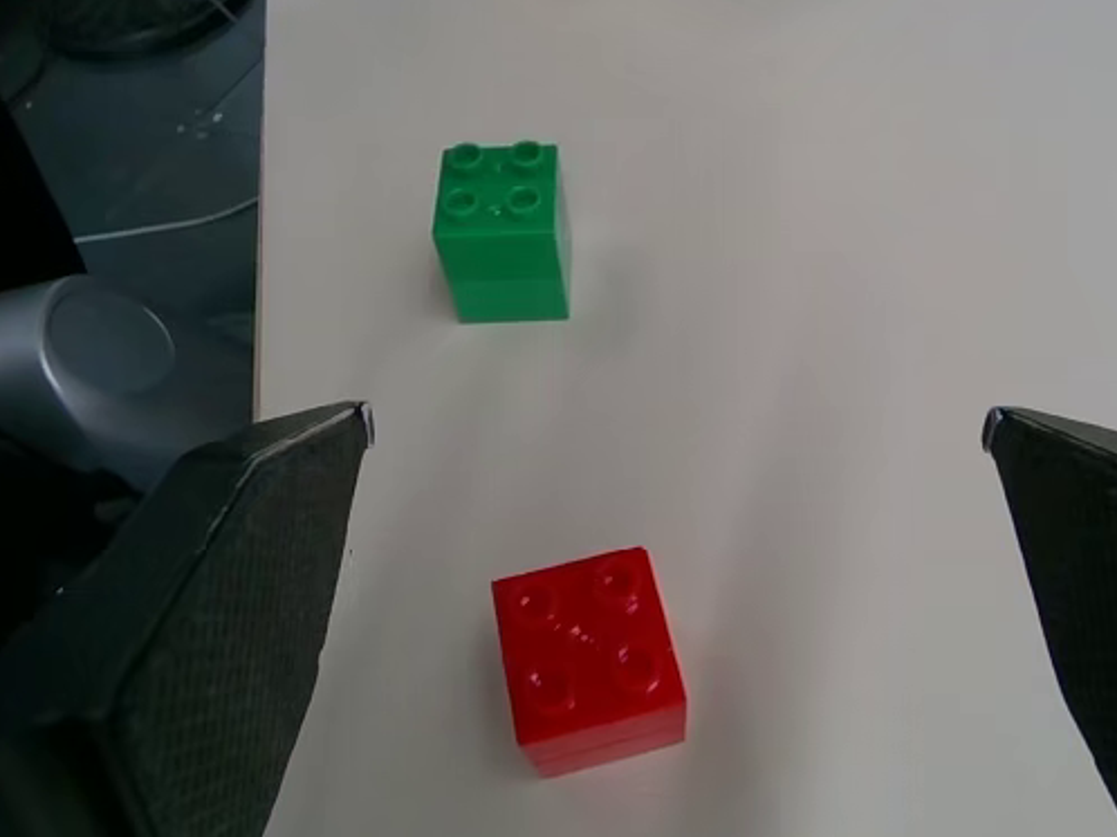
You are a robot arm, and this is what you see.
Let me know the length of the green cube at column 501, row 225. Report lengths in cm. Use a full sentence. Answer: The physical length of the green cube at column 501, row 225 comes to roughly 4.6 cm.
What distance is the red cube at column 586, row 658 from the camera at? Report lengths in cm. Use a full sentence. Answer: In camera coordinates, the red cube at column 586, row 658 has a depth of 15.9 cm.
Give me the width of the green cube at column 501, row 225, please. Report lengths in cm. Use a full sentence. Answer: For the green cube at column 501, row 225, the width is 3.1 cm.
